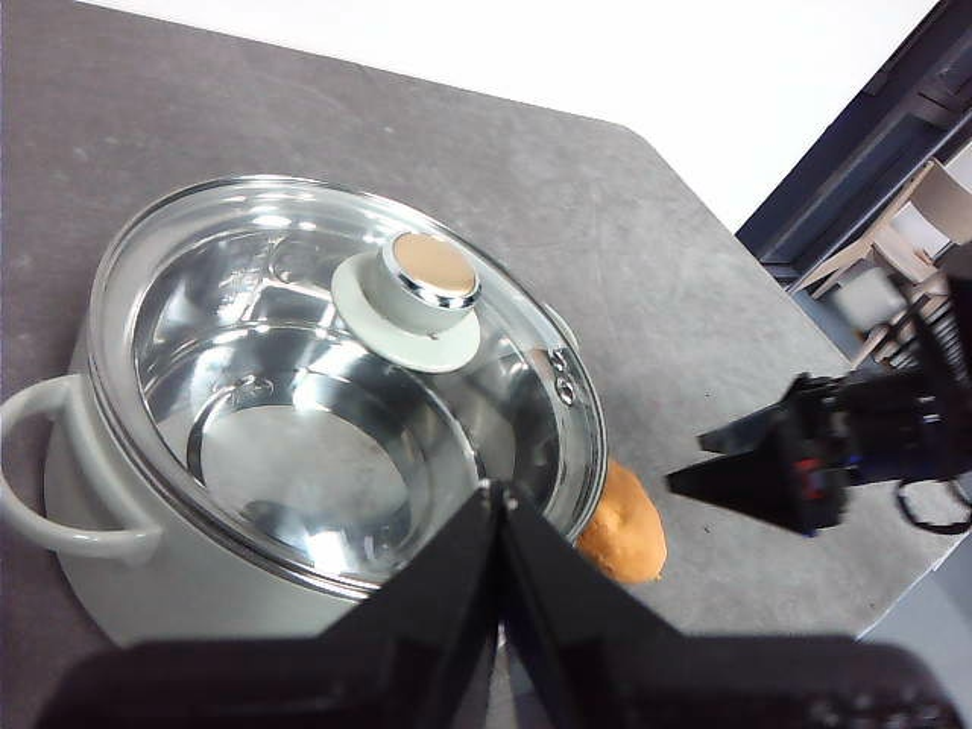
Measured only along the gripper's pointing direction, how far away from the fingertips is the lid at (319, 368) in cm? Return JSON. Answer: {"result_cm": 26.3}
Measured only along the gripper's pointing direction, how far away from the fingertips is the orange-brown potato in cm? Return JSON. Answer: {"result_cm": 24.1}
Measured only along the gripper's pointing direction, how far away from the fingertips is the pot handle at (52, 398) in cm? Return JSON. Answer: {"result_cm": 11.9}
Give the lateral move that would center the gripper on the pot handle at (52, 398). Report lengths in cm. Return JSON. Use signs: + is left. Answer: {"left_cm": 16.3}
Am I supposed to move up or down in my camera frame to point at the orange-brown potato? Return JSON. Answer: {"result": "down"}
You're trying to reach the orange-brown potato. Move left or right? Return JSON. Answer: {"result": "right"}
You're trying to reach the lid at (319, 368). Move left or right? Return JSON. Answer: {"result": "left"}
